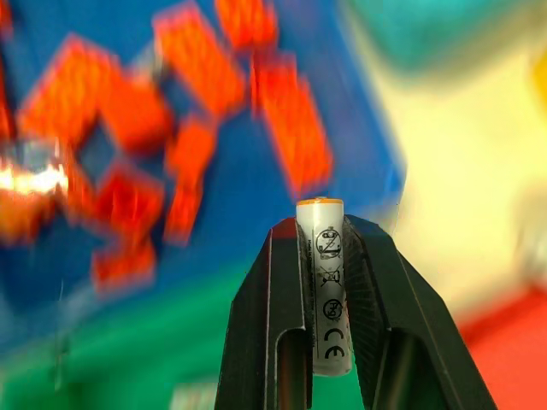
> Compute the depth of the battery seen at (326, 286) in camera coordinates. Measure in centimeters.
The camera is 8.9 centimeters from the battery seen at (326, 286).
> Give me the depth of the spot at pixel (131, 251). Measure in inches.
It's about 7.2 inches away.
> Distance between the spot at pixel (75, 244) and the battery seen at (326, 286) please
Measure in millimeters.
Best guess: 154 millimeters.
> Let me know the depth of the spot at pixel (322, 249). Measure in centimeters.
Maybe 9.0 centimeters.
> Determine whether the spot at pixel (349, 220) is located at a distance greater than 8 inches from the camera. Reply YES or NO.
NO
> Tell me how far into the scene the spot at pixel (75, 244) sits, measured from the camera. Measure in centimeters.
Around 18.3 centimeters.
